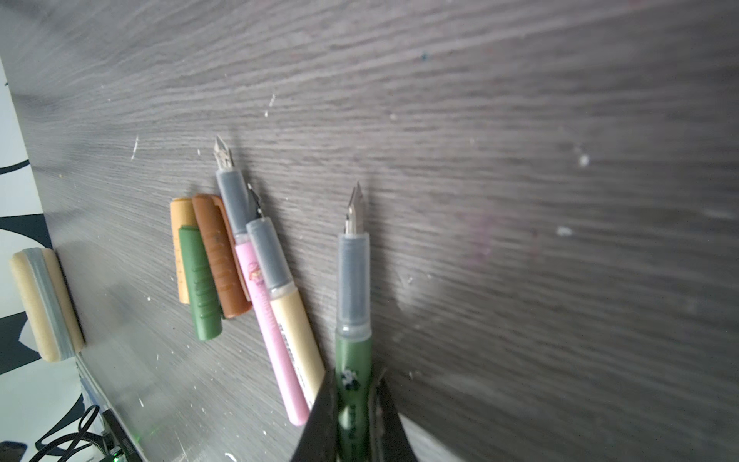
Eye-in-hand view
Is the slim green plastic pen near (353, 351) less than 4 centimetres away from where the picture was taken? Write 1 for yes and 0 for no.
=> 0
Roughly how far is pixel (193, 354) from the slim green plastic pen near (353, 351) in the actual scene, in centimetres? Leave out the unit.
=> 16.1
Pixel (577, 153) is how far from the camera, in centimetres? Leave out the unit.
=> 5.4
